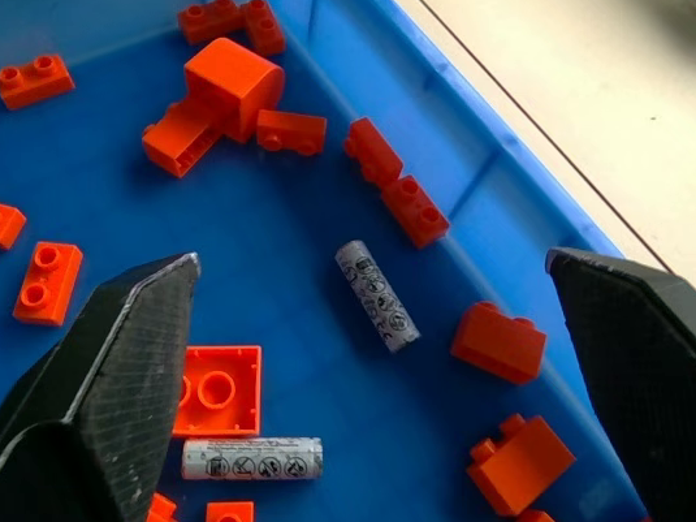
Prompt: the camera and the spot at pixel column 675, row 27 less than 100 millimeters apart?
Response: Nope

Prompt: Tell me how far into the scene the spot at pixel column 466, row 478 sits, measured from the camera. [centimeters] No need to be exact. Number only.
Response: 19

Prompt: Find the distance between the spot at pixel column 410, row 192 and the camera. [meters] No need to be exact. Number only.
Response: 0.22

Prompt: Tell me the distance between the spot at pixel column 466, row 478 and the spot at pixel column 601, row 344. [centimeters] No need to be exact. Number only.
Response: 12

